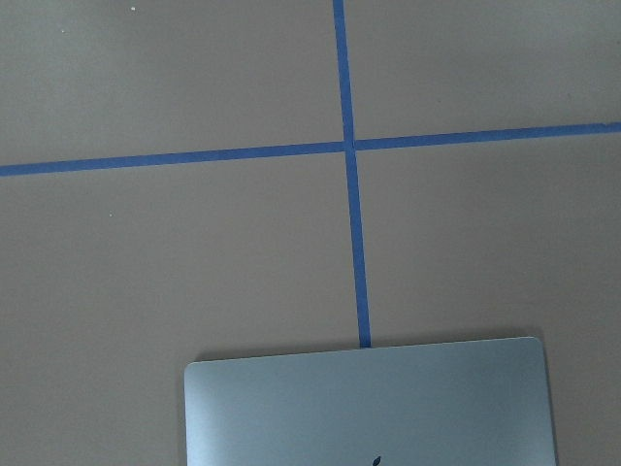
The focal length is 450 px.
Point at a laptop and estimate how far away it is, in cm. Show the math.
Pixel: (467, 403)
Edges: (185, 401), (549, 401)
Span in the image = 549 - 185 = 364 px
True span ~ 30.8 cm
Depth = focal length * true span / span in the image = 450 * 30.8 / 364 = 38.1 cm
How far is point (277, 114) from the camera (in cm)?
41.8
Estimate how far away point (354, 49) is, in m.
0.423
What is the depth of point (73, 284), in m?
0.405
